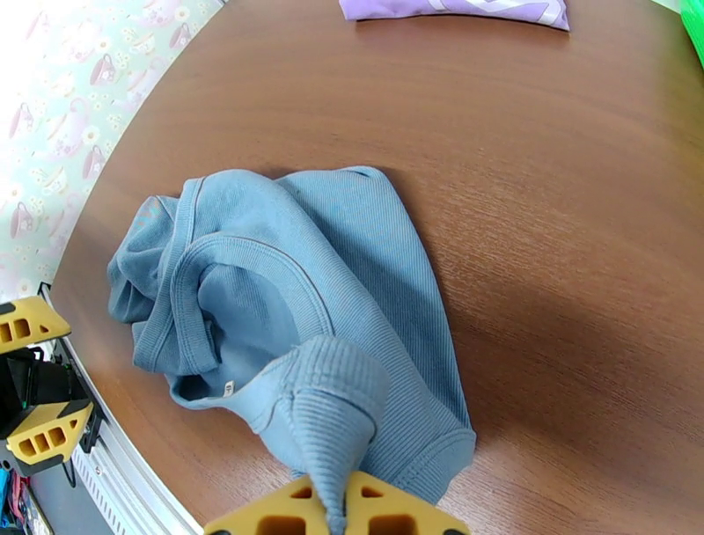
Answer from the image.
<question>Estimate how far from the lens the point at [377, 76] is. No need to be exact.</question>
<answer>0.29 m</answer>
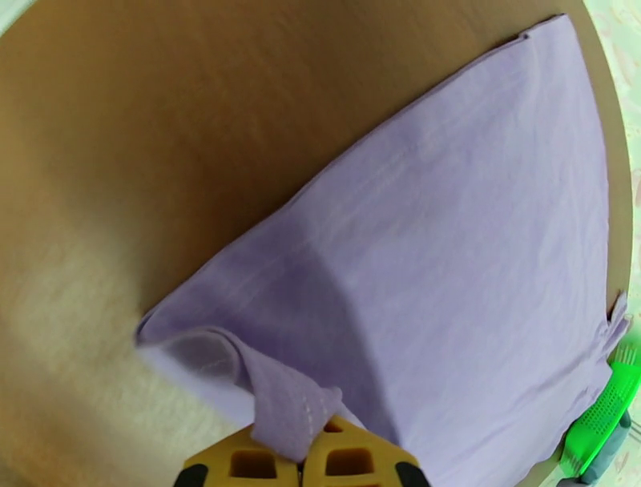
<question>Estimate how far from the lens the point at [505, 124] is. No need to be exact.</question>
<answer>0.15 m</answer>
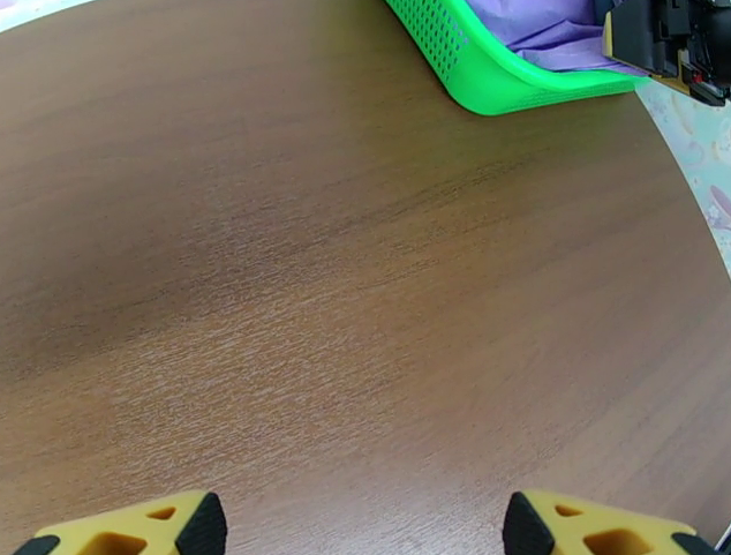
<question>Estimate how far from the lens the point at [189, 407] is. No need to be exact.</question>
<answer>0.25 m</answer>
